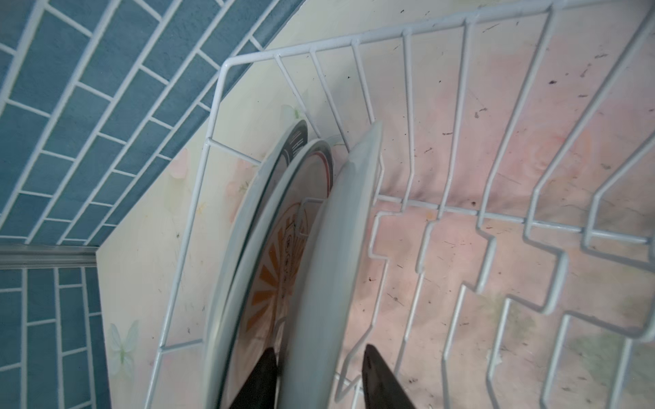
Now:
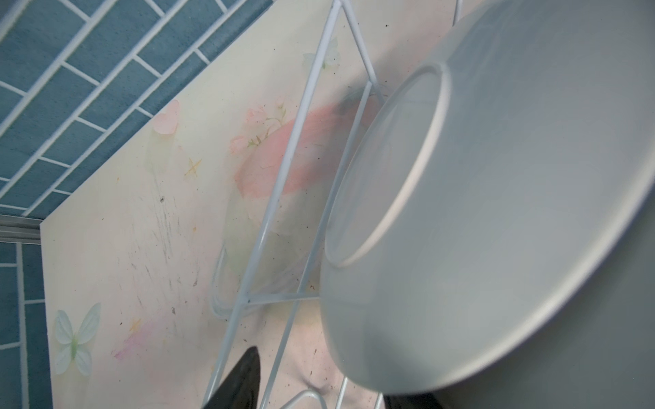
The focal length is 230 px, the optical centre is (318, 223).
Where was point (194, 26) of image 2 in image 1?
[194, 85]
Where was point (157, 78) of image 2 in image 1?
[170, 130]
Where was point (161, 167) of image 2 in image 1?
[176, 207]
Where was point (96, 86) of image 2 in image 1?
[124, 145]
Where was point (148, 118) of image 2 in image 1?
[168, 161]
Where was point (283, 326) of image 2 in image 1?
hidden
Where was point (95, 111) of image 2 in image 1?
[125, 163]
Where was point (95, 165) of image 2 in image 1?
[132, 202]
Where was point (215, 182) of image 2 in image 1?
[215, 222]
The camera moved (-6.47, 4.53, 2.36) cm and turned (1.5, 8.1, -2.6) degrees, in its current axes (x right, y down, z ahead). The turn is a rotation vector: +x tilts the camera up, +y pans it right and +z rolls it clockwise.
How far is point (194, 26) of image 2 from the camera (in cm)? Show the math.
In image 1: (194, 85)
Lens distortion: small, but non-square pixels can throw off triangulation
Depth ≈ 30.2 cm
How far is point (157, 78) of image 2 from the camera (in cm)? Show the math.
In image 1: (170, 130)
Lens distortion: small, but non-square pixels can throw off triangulation
Depth ≈ 33.0 cm
